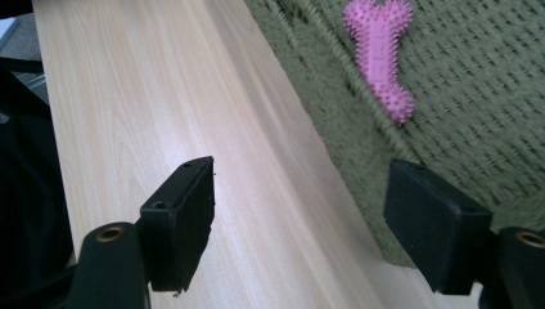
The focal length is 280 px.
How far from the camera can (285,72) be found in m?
0.265

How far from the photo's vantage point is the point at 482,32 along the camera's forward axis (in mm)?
248

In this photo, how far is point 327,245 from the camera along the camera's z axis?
218mm

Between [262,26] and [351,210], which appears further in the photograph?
[262,26]

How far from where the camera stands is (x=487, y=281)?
0.064m

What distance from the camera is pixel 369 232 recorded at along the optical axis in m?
0.215

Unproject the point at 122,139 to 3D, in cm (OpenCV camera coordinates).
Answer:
(-15.0, -1.5, 28.0)

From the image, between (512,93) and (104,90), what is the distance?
1.271 feet

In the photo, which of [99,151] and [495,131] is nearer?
[495,131]

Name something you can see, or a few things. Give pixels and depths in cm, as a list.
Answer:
- toy (382, 54): 22.6 cm

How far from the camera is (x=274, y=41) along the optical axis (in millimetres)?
256

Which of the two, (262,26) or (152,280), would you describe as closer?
(152,280)

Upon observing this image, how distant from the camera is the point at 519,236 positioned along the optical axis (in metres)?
0.064

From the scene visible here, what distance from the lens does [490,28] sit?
0.247m

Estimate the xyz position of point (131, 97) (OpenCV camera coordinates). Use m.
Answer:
(-0.148, -0.060, 0.294)

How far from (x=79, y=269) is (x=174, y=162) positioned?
0.214 metres

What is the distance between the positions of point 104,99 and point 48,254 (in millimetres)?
188

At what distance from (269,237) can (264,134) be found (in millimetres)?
90
